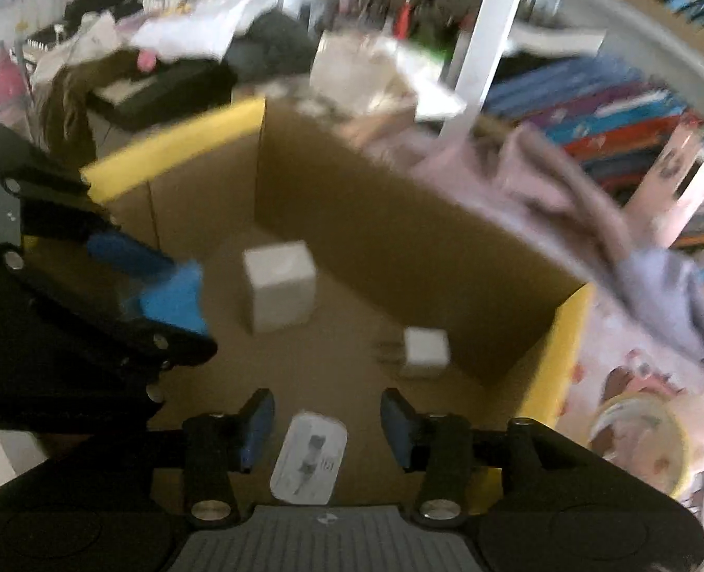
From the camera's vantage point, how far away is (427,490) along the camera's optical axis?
6.1 cm

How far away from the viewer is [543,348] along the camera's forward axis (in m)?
0.19

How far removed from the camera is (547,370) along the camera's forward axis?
15.3cm

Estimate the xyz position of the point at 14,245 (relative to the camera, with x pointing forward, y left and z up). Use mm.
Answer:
(83, 100, 14)

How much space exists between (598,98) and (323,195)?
1.457 feet

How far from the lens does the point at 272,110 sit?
0.788 feet

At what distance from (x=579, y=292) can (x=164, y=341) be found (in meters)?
0.20

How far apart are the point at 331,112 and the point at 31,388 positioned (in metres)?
0.39

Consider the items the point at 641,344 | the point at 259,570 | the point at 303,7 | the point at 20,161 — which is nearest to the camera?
the point at 259,570

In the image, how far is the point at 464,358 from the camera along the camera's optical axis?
0.26 meters

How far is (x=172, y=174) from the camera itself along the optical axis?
0.685 feet

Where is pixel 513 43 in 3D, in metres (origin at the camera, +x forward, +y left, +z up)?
(0.410, -0.218, 0.321)

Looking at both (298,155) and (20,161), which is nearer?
(20,161)

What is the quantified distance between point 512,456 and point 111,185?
0.21 meters

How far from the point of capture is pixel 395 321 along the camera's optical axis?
11.16 inches

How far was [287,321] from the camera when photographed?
0.826 feet

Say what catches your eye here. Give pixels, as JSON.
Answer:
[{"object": "printed label", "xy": [309, 457]}]

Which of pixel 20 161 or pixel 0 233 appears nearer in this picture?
pixel 0 233
